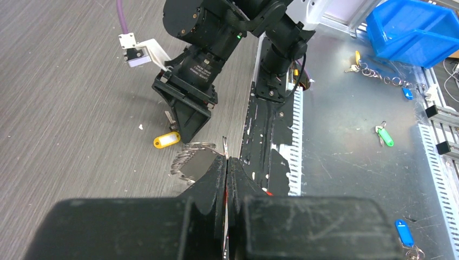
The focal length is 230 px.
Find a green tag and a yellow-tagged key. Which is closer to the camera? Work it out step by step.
Green tag: at (383, 132), depth ~ 56.5 cm
Yellow-tagged key: at (169, 139), depth ~ 42.2 cm
Depths: 42.2 < 56.5
Closer: yellow-tagged key
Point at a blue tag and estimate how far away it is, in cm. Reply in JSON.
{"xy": [407, 239], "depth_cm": 44.6}
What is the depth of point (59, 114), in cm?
40.2
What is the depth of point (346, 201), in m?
0.034
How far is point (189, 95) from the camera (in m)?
0.360
